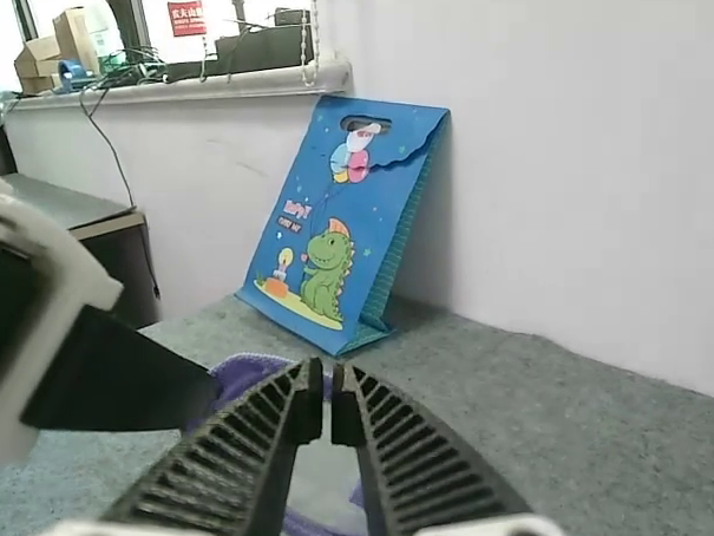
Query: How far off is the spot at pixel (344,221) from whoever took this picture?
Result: Roughly 0.557 meters.
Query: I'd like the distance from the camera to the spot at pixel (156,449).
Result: Roughly 0.420 meters.
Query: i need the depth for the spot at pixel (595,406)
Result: Roughly 0.414 meters.
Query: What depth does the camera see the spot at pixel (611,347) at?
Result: Roughly 0.464 meters.
